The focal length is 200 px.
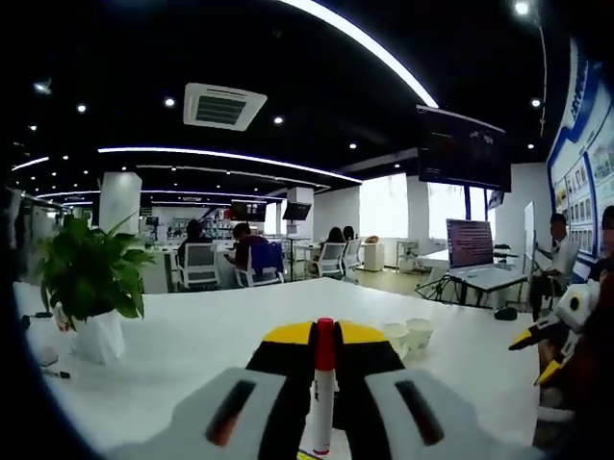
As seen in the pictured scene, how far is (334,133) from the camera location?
11.255ft

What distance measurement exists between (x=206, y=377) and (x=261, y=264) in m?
2.087

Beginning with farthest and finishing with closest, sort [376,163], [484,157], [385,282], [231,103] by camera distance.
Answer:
[376,163], [385,282], [231,103], [484,157]

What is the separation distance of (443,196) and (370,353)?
4.960 meters

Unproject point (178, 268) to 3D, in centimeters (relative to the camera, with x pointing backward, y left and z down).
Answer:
(-230.2, 174.2, 51.2)

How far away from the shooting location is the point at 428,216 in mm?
4153

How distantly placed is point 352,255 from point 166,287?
318.7 cm

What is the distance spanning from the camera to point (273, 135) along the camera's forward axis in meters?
3.454

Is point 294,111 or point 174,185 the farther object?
point 174,185

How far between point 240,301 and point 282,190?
16.150ft

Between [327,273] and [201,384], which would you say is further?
[327,273]

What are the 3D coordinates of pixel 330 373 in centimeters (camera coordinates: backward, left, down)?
(-9.5, -1.2, 8.3)

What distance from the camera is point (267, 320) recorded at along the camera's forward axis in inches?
24.05

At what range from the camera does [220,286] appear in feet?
8.771

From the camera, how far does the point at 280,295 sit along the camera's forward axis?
2.907ft

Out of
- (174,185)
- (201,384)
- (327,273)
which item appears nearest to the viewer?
(201,384)

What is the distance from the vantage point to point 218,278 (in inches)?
97.53

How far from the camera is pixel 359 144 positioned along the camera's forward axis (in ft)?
12.703

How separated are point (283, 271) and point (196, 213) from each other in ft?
13.934

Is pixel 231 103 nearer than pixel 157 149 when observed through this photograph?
Yes

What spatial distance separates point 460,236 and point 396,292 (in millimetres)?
2657

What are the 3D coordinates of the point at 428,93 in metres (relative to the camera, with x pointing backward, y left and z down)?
(-1.570, -1.320, -1.536)

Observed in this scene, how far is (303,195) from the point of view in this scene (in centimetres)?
535.5
